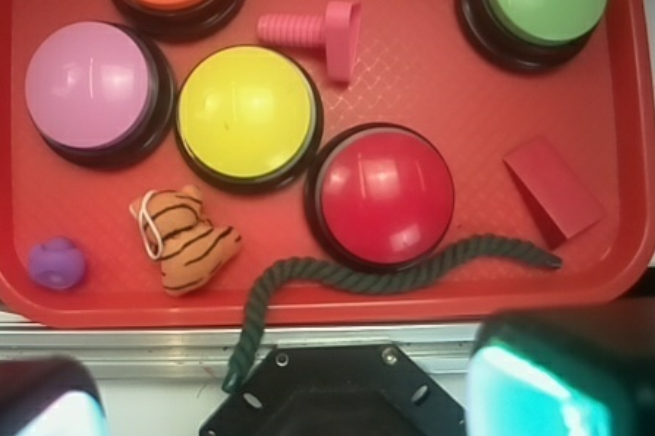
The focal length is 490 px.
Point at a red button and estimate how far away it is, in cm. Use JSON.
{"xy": [386, 192], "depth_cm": 25.7}
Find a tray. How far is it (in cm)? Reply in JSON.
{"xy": [2, 78], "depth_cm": 29.4}
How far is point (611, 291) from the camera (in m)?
0.280
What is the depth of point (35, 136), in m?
0.297
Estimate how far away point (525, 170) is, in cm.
28.5
